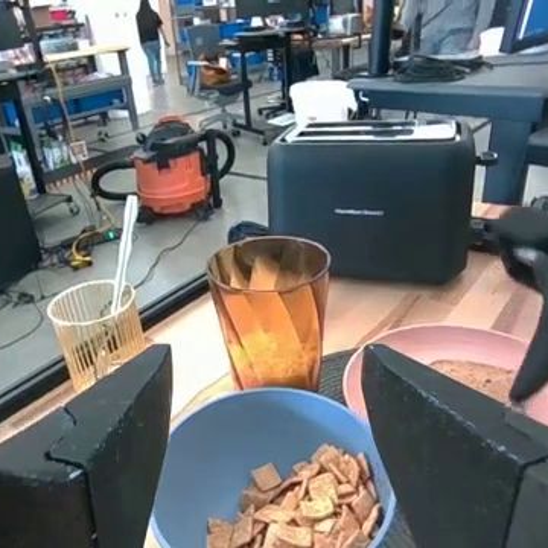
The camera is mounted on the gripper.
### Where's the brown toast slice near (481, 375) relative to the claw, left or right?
right

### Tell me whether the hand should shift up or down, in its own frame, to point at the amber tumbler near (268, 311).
down

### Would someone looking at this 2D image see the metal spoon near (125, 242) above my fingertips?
yes

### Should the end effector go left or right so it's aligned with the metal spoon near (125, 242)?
left

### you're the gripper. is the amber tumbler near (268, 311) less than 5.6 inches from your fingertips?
no

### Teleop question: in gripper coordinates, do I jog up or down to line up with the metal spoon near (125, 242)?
down

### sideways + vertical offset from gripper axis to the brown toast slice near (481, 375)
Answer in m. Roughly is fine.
right: 0.23 and down: 0.18

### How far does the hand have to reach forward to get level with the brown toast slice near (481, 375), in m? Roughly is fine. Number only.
0.30

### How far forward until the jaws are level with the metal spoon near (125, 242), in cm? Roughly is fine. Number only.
36

